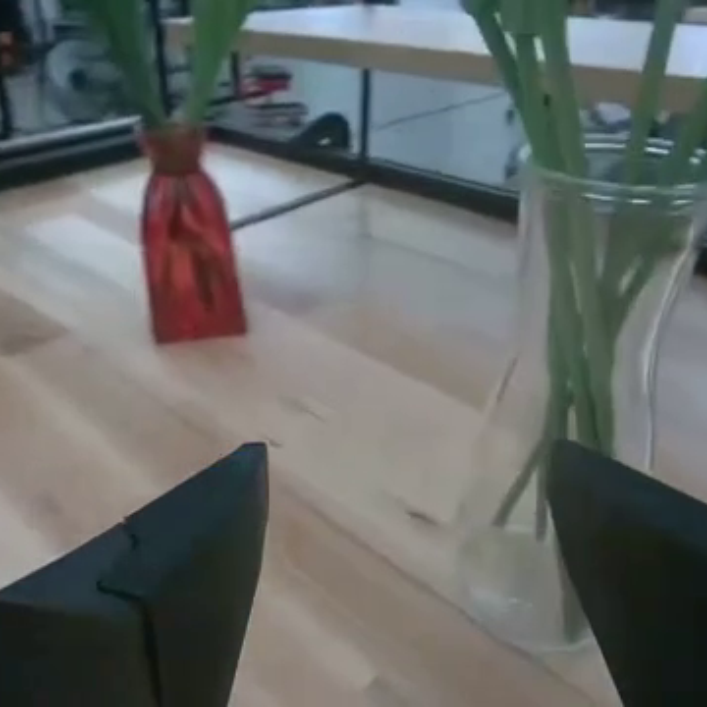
**Grasp planning: width of the red vase @ [187, 244]?**
4.5 cm or so.

**I'd like the real length of the red vase @ [187, 244], please.**
10.9 cm end to end.

